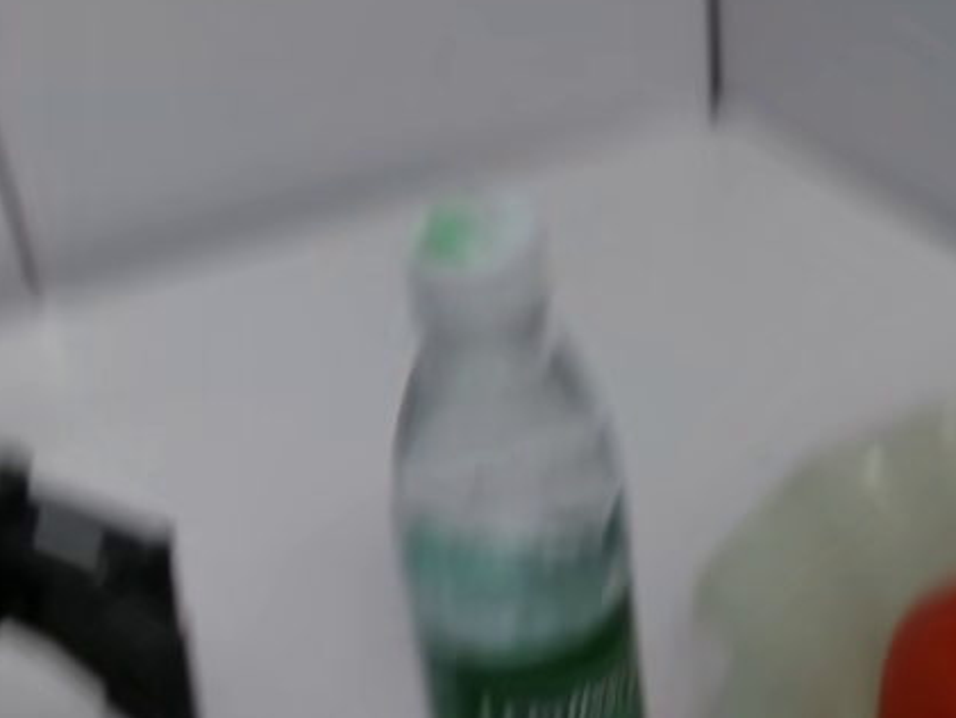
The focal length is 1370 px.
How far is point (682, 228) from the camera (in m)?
0.726
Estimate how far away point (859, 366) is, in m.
0.591
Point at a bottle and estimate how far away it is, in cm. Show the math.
Pixel: (514, 587)
Opposite edges: (393, 512), (626, 493)
Span in the image = √((626 - 393)² + (512 - 493)²) = 234 px
Real span ≈ 6.0 cm
Depth = focal length · real span / span in the image = 1370 · 6.0 / 234 = 35.1 cm
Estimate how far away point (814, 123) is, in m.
0.752
